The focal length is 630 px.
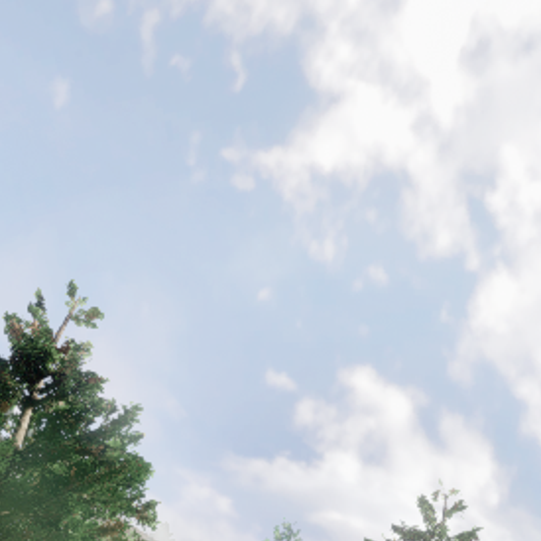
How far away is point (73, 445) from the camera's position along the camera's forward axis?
782cm

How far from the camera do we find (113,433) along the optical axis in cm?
778

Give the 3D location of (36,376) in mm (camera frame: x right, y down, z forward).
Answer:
(-3063, 1393, 7795)

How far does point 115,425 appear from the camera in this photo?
7.65 metres

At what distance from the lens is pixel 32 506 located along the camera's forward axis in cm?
714

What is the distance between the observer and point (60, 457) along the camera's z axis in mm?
7975

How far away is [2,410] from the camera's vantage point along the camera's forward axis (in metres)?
7.46

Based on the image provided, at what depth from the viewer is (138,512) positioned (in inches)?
334

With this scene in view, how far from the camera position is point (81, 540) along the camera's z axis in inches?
274

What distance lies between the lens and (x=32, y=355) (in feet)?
24.3
